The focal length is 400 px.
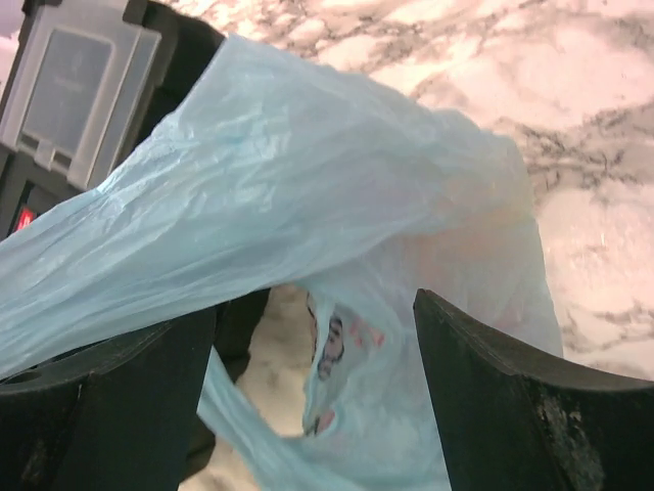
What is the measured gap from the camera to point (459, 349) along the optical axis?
0.340ft

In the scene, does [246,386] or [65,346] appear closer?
[65,346]

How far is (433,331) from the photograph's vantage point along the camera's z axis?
0.424 feet

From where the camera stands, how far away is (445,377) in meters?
0.117

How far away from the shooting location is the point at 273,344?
41.2cm

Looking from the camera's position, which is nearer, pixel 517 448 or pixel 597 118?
pixel 517 448

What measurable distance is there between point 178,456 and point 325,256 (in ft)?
0.291

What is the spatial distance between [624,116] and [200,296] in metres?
0.334

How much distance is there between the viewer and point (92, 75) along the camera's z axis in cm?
24.8

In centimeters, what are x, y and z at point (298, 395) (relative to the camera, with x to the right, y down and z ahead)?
(-3.0, 14.5, 39.3)

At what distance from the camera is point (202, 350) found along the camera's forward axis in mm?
138

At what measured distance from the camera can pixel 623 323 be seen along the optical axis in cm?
28.7

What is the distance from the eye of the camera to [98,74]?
0.805 feet

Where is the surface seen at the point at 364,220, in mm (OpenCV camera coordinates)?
(16, -12, 181)

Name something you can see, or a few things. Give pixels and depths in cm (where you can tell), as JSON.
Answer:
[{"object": "toolbox", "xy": [82, 73], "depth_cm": 25.3}, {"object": "bag", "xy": [336, 173]}]

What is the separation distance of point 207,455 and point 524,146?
0.428 metres

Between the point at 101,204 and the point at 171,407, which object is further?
the point at 101,204

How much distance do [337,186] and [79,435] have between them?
0.125 metres
